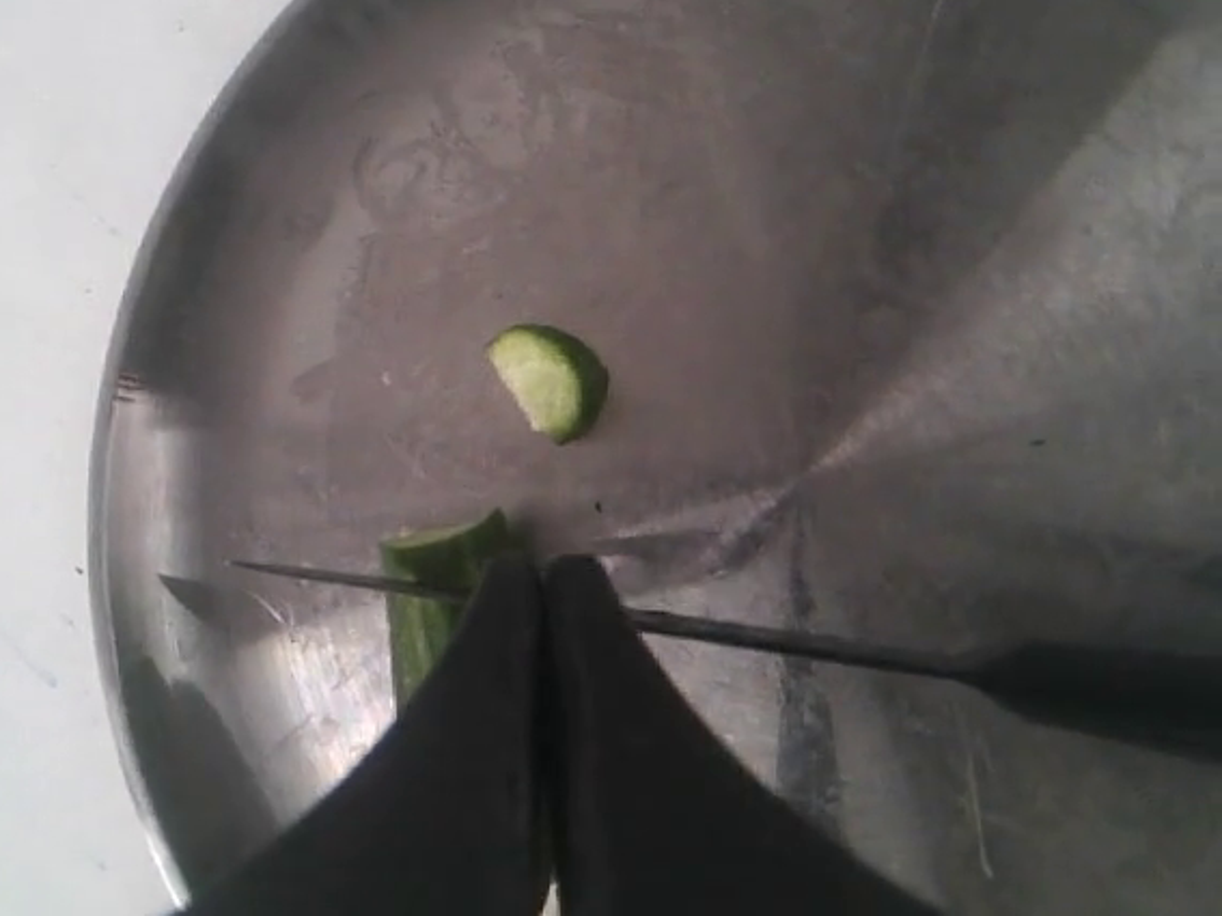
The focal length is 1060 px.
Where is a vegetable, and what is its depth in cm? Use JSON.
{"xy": [554, 376], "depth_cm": 19.5}
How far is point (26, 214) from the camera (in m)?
0.231
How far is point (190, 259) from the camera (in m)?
0.208
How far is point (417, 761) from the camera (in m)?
0.077
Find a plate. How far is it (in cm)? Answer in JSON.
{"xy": [856, 160], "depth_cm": 19.7}
